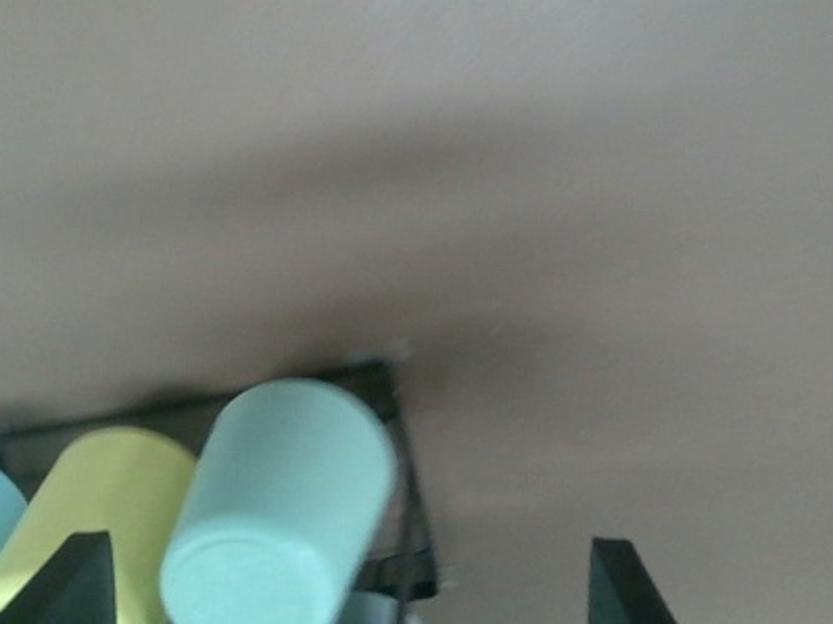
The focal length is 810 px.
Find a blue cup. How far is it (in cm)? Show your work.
Position in the image: (297, 466)
Edge pixels: (192, 487), (362, 557)
Size in pixels = sqrt((362 - 192)^2 + (557 - 487)^2) = 184 px
Physical size ≈ 6.2 cm
Distance = focal length * physical size / size in pixels = 810 * 6.2 / 184 = 27.3 cm
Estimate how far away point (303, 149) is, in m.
0.37
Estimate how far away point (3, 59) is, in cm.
36.5
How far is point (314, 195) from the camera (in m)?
0.38
